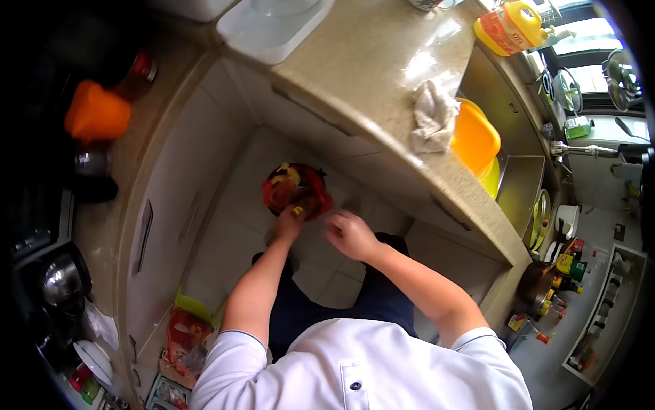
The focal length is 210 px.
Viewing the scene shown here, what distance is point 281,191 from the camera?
795 mm

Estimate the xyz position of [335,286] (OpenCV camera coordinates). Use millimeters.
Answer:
(44, 443, 1112)

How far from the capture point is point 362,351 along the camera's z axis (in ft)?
0.812

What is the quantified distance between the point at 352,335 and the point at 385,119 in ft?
1.192

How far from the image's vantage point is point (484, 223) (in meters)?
0.418

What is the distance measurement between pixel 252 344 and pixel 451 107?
52.6 cm

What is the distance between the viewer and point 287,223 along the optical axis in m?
0.593

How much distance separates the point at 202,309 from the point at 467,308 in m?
1.012

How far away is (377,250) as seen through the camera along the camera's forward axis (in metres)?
0.412

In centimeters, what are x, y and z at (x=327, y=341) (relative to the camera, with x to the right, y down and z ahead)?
(0.0, 21.3, 28.5)

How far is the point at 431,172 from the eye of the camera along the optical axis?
363mm

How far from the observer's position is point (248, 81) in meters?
0.545

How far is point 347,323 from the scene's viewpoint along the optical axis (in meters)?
0.344

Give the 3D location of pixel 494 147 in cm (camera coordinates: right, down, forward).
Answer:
(45.5, -15.6, 43.5)

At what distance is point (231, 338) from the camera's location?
0.261 m

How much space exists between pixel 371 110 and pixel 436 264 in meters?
0.771
